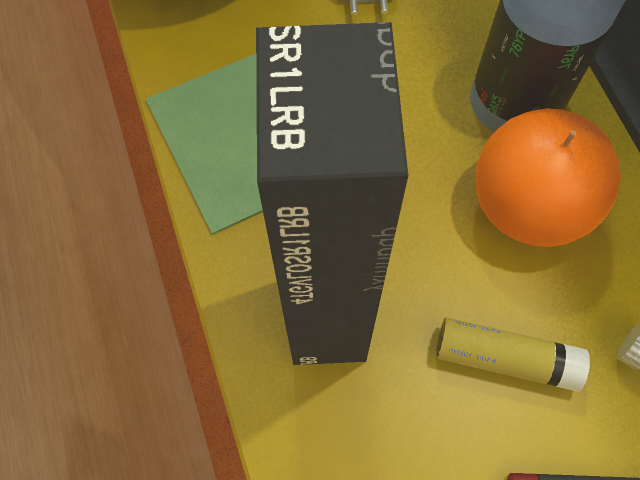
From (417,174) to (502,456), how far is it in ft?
0.52

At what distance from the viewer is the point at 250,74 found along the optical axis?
410 mm

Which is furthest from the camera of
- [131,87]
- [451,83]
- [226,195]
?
[131,87]

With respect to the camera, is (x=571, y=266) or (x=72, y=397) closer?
(x=571, y=266)

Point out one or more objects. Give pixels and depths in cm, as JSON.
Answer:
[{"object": "box", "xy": [329, 179], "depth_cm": 16.4}]

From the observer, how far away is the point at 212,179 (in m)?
0.38

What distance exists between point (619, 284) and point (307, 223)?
237 mm

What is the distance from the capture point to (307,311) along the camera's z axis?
26.0cm

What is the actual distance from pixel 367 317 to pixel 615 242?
174 mm

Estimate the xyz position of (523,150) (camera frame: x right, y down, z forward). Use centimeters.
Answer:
(9.7, -4.3, 32.0)

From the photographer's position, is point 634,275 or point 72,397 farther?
point 72,397

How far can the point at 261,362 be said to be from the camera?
0.34m

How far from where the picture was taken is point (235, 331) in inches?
13.70

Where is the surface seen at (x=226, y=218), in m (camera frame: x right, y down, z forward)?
(-0.052, -0.012, 0.371)

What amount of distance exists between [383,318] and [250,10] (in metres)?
0.22

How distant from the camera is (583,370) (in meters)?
0.32

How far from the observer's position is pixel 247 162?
385mm

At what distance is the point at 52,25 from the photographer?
88.4 cm
